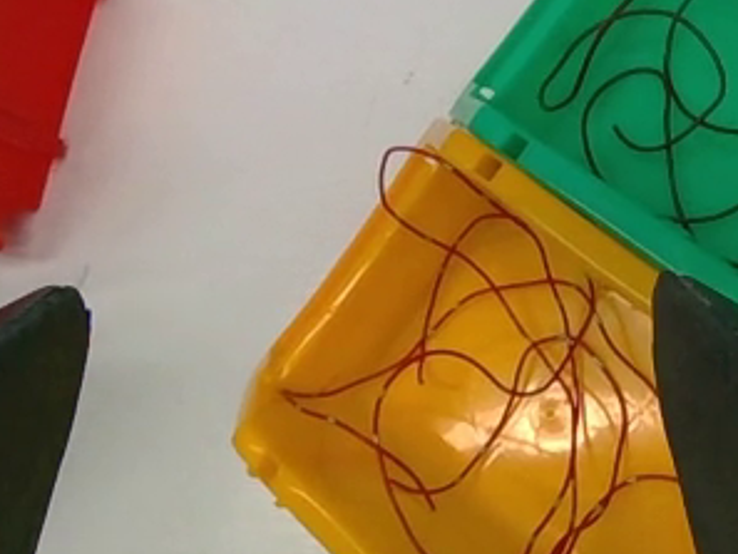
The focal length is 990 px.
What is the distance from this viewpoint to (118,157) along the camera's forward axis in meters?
0.471

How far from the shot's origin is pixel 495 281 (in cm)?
35.5

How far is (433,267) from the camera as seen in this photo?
0.356 meters

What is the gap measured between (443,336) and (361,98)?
113mm

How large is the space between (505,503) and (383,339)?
71 millimetres

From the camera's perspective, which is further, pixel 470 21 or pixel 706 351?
pixel 470 21

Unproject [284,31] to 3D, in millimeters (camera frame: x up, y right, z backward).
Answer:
(112, -38, -439)

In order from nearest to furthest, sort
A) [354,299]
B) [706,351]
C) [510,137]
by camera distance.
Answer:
[706,351]
[510,137]
[354,299]

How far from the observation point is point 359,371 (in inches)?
14.21

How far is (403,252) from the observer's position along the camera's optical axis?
0.343 metres

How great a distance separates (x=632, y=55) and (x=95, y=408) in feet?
0.888

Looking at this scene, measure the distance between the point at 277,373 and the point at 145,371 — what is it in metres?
0.112

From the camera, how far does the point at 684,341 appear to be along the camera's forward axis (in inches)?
5.25

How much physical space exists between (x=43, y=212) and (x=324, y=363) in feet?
0.683

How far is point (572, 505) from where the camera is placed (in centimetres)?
32.6

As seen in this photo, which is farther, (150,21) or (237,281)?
(150,21)

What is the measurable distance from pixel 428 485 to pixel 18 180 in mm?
254

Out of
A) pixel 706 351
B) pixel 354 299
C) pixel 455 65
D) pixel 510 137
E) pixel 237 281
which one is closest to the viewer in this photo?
pixel 706 351

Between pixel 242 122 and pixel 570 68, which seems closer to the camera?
pixel 570 68

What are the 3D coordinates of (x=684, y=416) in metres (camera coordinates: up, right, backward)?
(-0.019, 0.043, -0.135)

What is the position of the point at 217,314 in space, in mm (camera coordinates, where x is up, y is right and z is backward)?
(-15, -64, -421)

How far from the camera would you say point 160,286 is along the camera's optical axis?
439mm

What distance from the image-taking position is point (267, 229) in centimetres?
41.8
